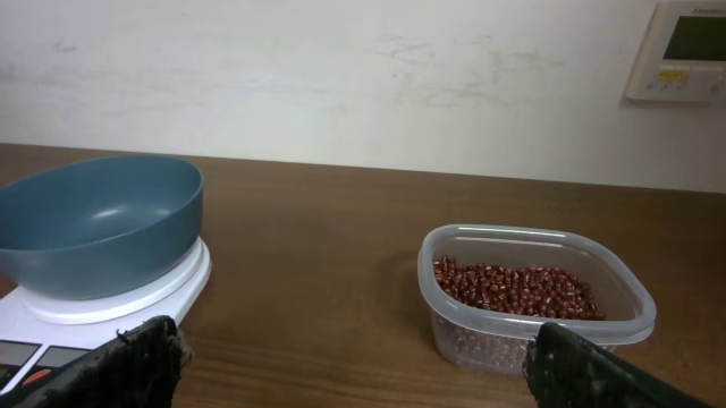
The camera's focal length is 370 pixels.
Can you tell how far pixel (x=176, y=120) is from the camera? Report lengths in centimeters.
It's about 63.3 cm away.
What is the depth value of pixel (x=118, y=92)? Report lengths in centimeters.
About 61.9 cm from the camera.
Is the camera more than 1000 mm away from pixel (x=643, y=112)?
Nope
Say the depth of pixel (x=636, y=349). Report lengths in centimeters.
Maybe 31.1 cm.
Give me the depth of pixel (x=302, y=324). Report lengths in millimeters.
About 325 mm from the camera.
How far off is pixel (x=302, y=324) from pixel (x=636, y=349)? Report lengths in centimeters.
It comes to 28.8 cm.
